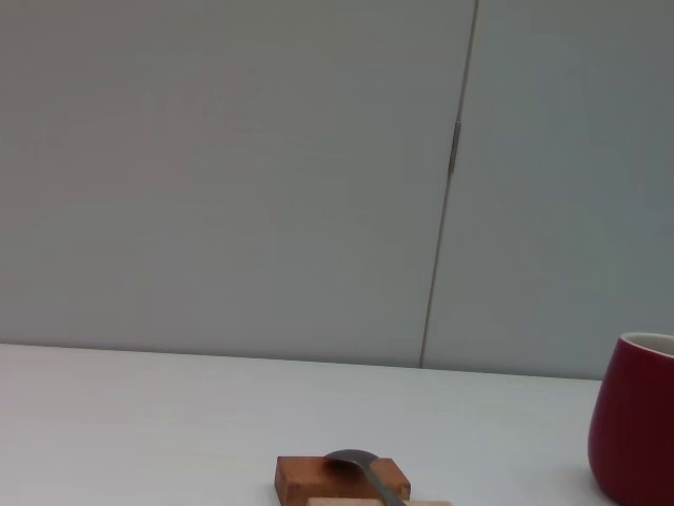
Point x=242, y=218 — depth?
540 millimeters.
Depth of point x=18, y=356 from the viewer?
491 millimeters.
Of point x=546, y=435 and point x=177, y=169, which has the smaller depth?
Point x=546, y=435.
If I'm looking through this camera, how far away is point x=290, y=349?
565 millimeters.
Does the gap between the lens and point x=205, y=242 exceed 200 millimeters?
Yes.
What depth does the camera see point x=454, y=17 at?
545 millimeters.
how far is it point x=177, y=169 to point x=546, y=435
344 millimeters.
